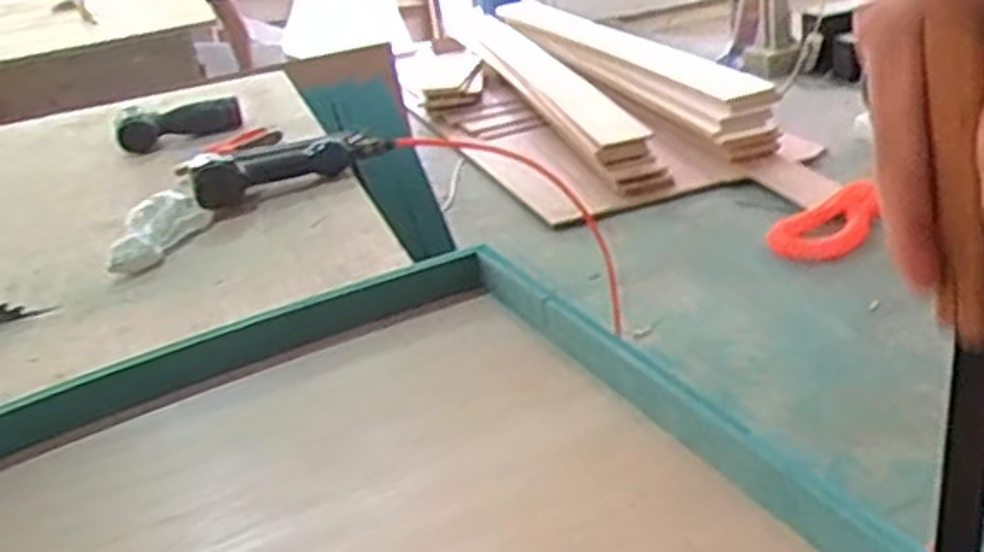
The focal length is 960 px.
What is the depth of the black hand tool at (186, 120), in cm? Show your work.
Edge pixels: (114, 132), (243, 118)
Actual size across the line of sight ≈ 20.5 cm
Apparent size = √((243 - 114)² + (132 - 118)²) = 130 px
Depth = focal length × actual size / apparent size = 960 × 20.5 / 130 = 151.4 cm
